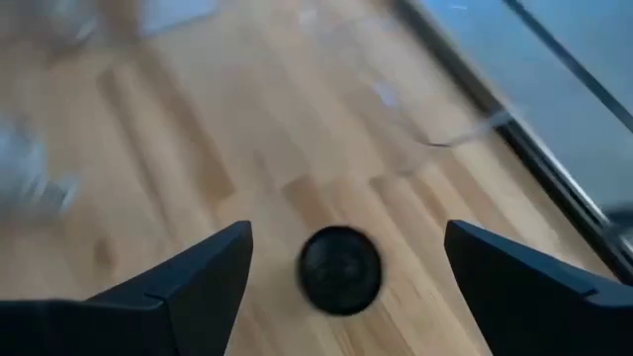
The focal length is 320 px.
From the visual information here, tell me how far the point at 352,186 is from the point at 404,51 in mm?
213

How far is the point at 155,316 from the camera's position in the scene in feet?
0.179

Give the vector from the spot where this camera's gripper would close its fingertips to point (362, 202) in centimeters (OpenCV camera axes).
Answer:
(3.6, 0.9, 26.2)

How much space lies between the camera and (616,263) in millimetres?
356

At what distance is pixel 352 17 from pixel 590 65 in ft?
1.170

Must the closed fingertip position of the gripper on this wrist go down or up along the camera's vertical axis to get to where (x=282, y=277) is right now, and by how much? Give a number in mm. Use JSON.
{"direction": "down", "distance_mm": 86}

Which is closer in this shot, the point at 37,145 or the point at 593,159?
the point at 37,145

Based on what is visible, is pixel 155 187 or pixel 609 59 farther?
pixel 609 59

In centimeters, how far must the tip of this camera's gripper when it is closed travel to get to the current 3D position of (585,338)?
6.5

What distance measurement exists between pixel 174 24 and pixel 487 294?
19.41 inches

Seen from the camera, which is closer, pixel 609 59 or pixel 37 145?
pixel 37 145

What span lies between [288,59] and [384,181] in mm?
207

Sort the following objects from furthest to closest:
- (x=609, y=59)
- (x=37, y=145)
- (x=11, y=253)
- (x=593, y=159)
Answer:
(x=609, y=59) → (x=593, y=159) → (x=37, y=145) → (x=11, y=253)

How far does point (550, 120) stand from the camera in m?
0.424

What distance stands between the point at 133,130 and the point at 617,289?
435 mm

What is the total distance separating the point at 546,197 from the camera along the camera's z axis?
0.388 meters

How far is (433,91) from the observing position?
1.401ft

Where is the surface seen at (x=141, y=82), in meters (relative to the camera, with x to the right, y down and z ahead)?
(-0.229, -0.121, 0.404)

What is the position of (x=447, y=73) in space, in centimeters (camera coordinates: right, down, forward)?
(17.1, -14.3, 43.8)

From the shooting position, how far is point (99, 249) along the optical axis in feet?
1.096

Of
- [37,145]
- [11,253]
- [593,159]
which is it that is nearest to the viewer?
[11,253]

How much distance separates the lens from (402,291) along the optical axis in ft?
1.119

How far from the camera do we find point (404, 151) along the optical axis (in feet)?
1.296

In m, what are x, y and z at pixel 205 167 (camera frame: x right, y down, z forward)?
(-0.136, -0.012, 0.372)

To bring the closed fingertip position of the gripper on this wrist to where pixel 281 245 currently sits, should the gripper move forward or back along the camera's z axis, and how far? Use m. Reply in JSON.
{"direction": "forward", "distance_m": 0.239}

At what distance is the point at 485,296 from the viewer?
0.278 ft

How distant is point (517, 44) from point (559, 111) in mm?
114
